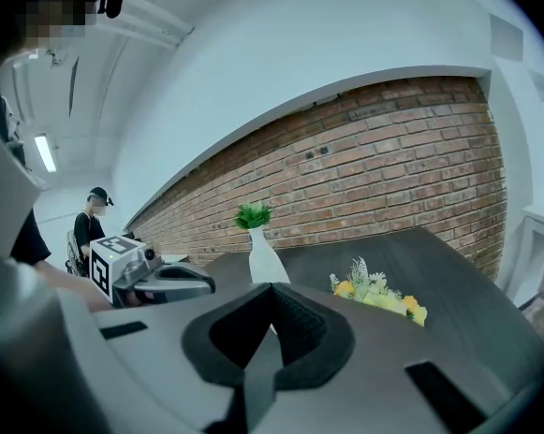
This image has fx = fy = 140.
viewer distance to the spot at pixel (171, 276)	19.0 cm.
viewer distance to the spot at pixel (214, 235)	105.2 cm.
viewer distance to the spot at pixel (247, 176)	80.9 cm.
